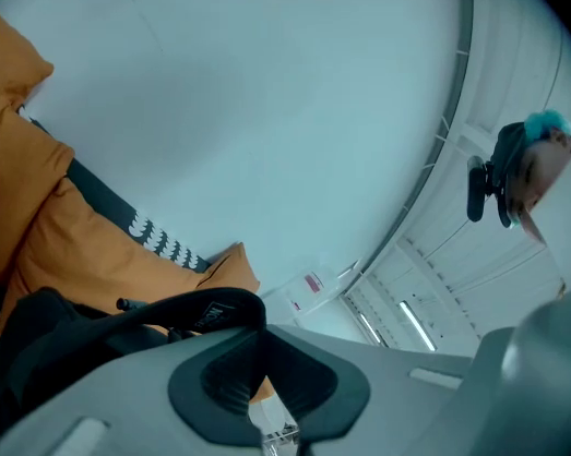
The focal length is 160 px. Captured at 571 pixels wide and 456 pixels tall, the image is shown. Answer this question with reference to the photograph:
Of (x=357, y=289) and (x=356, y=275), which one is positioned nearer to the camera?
(x=356, y=275)

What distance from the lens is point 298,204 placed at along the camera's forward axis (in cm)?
84.6

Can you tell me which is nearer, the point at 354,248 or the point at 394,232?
the point at 354,248

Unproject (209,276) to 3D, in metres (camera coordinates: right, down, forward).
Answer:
(-0.333, 0.211, 0.651)

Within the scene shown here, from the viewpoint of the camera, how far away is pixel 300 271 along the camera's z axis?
5.249 feet

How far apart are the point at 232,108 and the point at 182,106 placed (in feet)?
0.42

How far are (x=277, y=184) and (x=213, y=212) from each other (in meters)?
0.28

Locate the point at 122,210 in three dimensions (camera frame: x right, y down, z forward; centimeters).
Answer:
(-45.0, -6.3, 33.5)

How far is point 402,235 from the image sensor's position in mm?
2447

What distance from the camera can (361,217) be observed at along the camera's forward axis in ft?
4.99

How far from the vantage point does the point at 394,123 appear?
831 mm

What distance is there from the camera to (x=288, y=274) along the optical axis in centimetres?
148.1

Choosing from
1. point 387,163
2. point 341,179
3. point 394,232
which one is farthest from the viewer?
point 394,232

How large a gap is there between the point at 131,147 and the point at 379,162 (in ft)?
4.12

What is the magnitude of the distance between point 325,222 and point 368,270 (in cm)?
350.6

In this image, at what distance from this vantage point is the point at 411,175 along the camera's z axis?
5.087ft

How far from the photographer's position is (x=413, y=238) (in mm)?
2456

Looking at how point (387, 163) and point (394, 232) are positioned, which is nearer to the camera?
point (387, 163)

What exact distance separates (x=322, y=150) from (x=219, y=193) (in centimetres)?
46.2

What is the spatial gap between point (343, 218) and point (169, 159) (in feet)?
3.94

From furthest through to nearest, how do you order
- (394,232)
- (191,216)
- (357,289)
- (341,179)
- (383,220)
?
(357,289)
(394,232)
(383,220)
(341,179)
(191,216)

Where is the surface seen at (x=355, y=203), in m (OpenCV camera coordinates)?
(0.531, -0.190, 1.232)

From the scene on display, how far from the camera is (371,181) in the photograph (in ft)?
3.75
